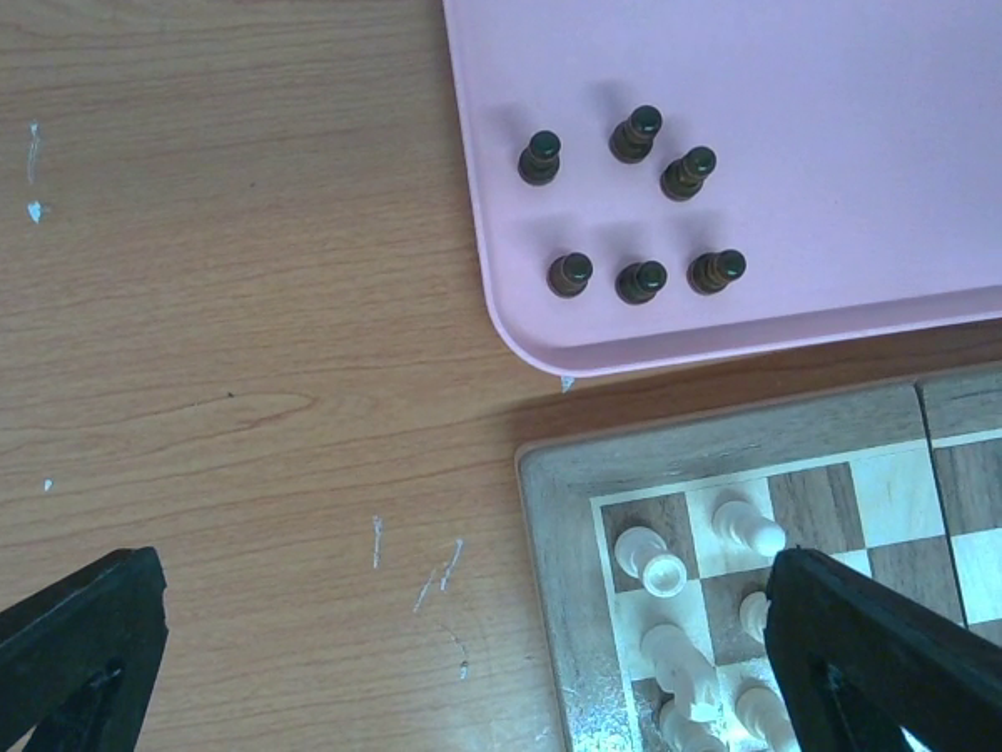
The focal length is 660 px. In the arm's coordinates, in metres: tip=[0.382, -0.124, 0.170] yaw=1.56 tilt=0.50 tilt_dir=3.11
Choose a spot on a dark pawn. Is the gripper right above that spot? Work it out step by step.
Dark pawn: pixel (685, 176)
Going straight down, the gripper lands at: (461, 471)
Error right in the picture: about 0.081 m
Error up in the picture: about 0.109 m
Picture right, in the arm's axes = (cos(yaw), sin(yaw)) = (cos(1.56), sin(1.56)) = (0.011, 1.000)
Picture up, in the arm's axes = (-sin(yaw), cos(yaw)) = (-1.000, 0.011)
Move = error right * picture right + error up * picture up = 0.081 * (0.011, 1.000) + 0.109 * (-1.000, 0.011) = (-0.108, 0.082) m
Target = tip + move = (0.382, -0.124) + (-0.108, 0.082) = (0.274, -0.042) m
Distance to move = sqrt((-0.108)^2 + 0.082^2) = 0.136 m
Lined up (within 0.02 m)? 0.136 >= 0.02, so no
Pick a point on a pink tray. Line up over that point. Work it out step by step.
Pink tray: pixel (837, 74)
Going straight down, the gripper lands at: (461, 471)
Error right in the picture: about 0.148 m
Error up in the picture: about 0.156 m
Picture right, in the arm's axes = (cos(yaw), sin(yaw)) = (cos(1.56), sin(1.56)) = (0.011, 1.000)
Picture up, in the arm's axes = (-sin(yaw), cos(yaw)) = (-1.000, 0.011)
Move = error right * picture right + error up * picture up = 0.148 * (0.011, 1.000) + 0.156 * (-1.000, 0.011) = (-0.154, 0.150) m
Target = tip + move = (0.382, -0.124) + (-0.154, 0.150) = (0.228, 0.026) m
Distance to move = sqrt((-0.154)^2 + 0.150^2) = 0.215 m
Lined up before the move (within 0.02 m)? 0.215 >= 0.02, so no
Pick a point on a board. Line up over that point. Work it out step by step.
Board: pixel (895, 497)
Going straight down, the gripper lands at: (461, 471)
Error right in the picture: about 0.151 m
Error up in the picture: about -0.006 m
Picture right, in the arm's axes = (cos(yaw), sin(yaw)) = (cos(1.56), sin(1.56)) = (0.011, 1.000)
Picture up, in the arm's axes = (-sin(yaw), cos(yaw)) = (-1.000, 0.011)
Move = error right * picture right + error up * picture up = 0.151 * (0.011, 1.000) + (-0.006) * (-1.000, 0.011) = (0.008, 0.151) m
Target = tip + move = (0.382, -0.124) + (0.008, 0.151) = (0.390, 0.027) m
Distance to move = sqrt(0.008^2 + 0.151^2) = 0.151 m
Lined up before the move (within 0.02 m)? 0.151 >= 0.02, so no
